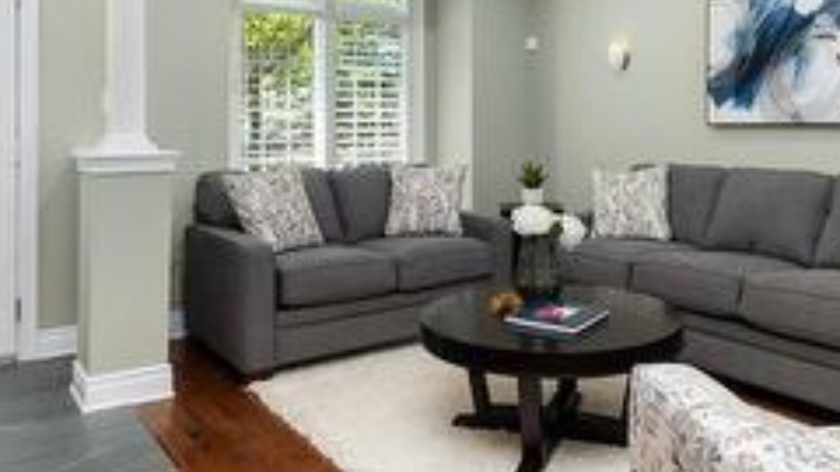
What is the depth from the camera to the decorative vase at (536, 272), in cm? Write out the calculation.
Opposite edges: (535, 234), (535, 302)
Actual size parallel to the image plane ≈ 28.1 cm
Apparent size = 302 − 234 = 68 px
Focal length ≈ 770 px
Distance from the camera = focal length × actual size ÷ apparent size = 770 × 28.1 ÷ 68 = 318.2 cm
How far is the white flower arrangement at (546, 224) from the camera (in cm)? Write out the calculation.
Opposite edges: (510, 213), (586, 235)
Actual size parallel to the image plane ≈ 32.3 cm
Apparent size = √((586 − 510)² + (235 − 213)²) = 79 px
Distance from the camera = focal length × actual size ÷ apparent size = 770 × 32.3 ÷ 79 = 314.8 cm
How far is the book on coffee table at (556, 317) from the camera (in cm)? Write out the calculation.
Opposite edges: (504, 322), (608, 317)
Actual size parallel to the image plane ≈ 39.1 cm
Apparent size = √((608 − 504)² + (322 − 317)²) = 104 px
Distance from the camera = focal length × actual size ÷ apparent size = 770 × 39.1 ÷ 104 = 289.5 cm
